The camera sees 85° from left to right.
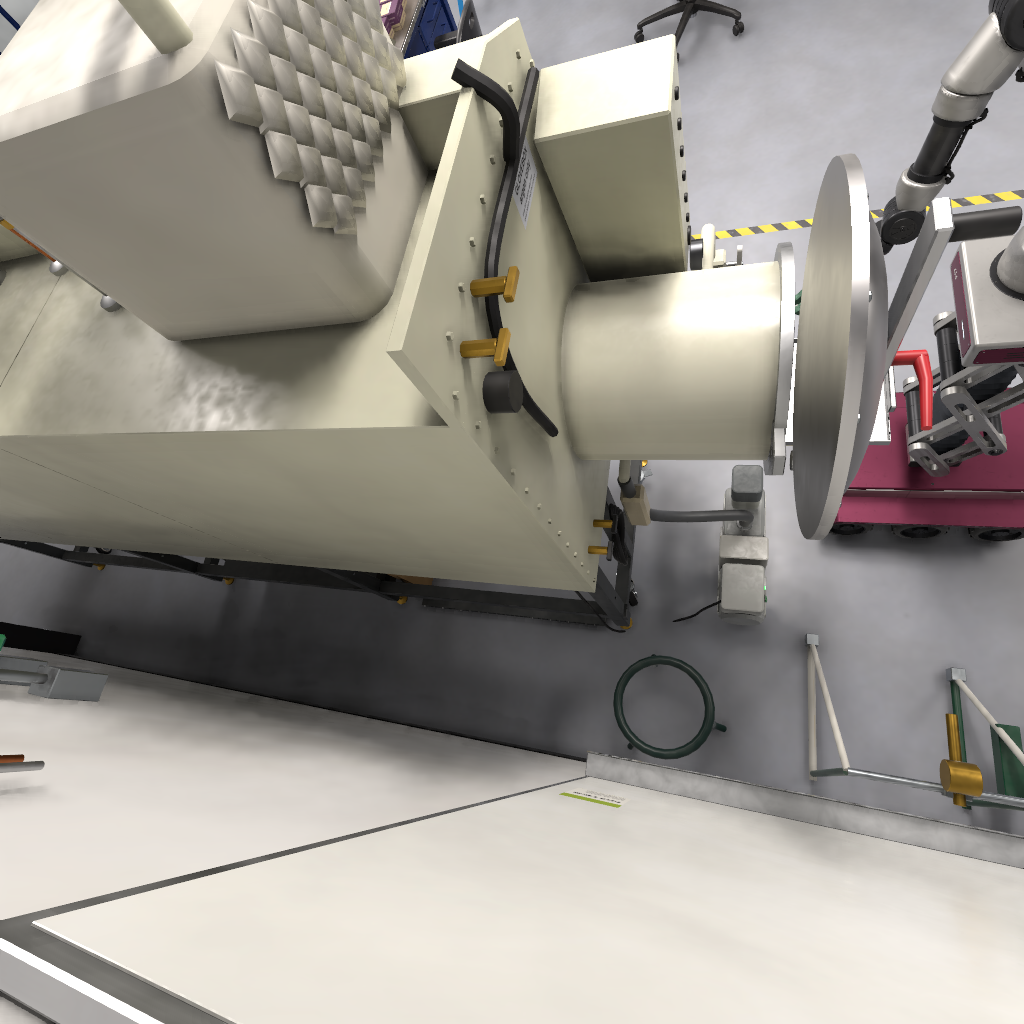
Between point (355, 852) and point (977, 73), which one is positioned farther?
point (977, 73)

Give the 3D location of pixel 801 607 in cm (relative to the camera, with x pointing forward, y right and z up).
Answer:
(206.8, 108.4, -35.8)

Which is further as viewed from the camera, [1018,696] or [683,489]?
[683,489]

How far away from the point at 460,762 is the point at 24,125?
131.6 cm

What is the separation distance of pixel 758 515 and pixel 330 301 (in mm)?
1738

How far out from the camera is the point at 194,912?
0.279 m

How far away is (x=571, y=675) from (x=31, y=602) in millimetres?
3529

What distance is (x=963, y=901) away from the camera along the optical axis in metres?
0.637

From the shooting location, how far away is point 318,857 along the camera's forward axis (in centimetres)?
39.6

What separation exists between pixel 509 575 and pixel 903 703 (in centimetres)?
145.7

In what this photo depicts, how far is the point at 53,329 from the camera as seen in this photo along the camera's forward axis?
117.1 centimetres

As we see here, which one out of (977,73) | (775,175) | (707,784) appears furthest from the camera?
(775,175)

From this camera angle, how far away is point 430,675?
2449 millimetres

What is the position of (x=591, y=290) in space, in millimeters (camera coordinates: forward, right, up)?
(1156, 166, 464)

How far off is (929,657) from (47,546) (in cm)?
423.6

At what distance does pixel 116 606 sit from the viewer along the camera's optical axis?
127.89 inches

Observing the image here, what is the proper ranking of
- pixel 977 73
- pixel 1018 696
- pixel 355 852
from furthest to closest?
pixel 1018 696 → pixel 977 73 → pixel 355 852

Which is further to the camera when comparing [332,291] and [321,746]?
[321,746]

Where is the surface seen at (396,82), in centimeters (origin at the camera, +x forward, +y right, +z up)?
(84.4, -17.6, 65.6)

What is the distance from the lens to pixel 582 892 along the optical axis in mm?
422

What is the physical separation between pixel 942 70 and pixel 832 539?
8.379ft

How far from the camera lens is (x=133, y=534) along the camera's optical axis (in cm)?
183.8

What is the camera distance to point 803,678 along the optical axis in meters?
1.981
